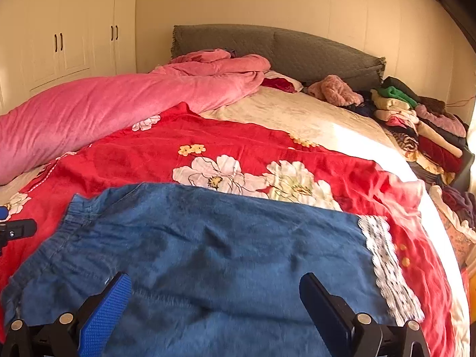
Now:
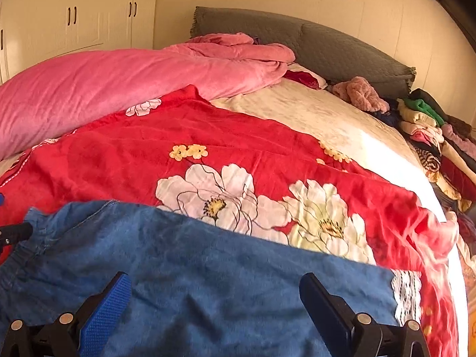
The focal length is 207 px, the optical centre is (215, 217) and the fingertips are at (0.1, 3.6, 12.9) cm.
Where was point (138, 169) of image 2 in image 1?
[156, 164]
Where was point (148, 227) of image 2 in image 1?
[172, 194]
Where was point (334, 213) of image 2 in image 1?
[303, 181]
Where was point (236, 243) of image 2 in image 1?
[232, 197]
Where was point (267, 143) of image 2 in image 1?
[248, 140]
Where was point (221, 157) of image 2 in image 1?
[215, 151]
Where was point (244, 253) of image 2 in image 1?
[238, 203]
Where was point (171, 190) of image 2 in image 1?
[183, 174]
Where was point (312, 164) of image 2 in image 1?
[283, 150]
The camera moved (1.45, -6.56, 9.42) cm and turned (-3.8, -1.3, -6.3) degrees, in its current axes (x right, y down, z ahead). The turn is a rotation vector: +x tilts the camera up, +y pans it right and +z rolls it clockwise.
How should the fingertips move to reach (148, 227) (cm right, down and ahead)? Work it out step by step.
In image 1: (172, 194)
Lens distortion: small
Without the rotation = (172, 194) rotated by (3.8, 1.3, 6.3) degrees = (180, 176)
Shift in y = 176 - 227 = -51 px
Pixels from centre = 176 - 217 = -41 px
Depth = (focal length * move down - pixels from centre * move ahead) / shift = (207 * (-6.56) - (-41) * 9.42) / (-51) = (-1357.92 - (-386.22)) / (-51) = -971.7 / (-51) = 19.1 cm
Right of the camera ≈ -6.4 cm
Down from the camera ≈ 0.9 cm
Offset = (right, down, depth) - fingertips = (-6.4, 0.9, 19.1) - (0.1, 3.6, 12.9) = (-6.5, -2.7, 6.2) cm
Between the fingers? no
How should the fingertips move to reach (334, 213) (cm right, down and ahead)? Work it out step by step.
In image 1: (303, 181)
Lens distortion: too large to triangulate
Depth ≈ 24.3 cm
Right of the camera ≈ 15.8 cm
Down from the camera ≈ -0.5 cm
Offset = (right, down, depth) - fingertips = (15.8, -0.5, 24.3) - (0.1, 3.6, 12.9) = (15.7, -4.1, 11.4) cm
Between the fingers? no
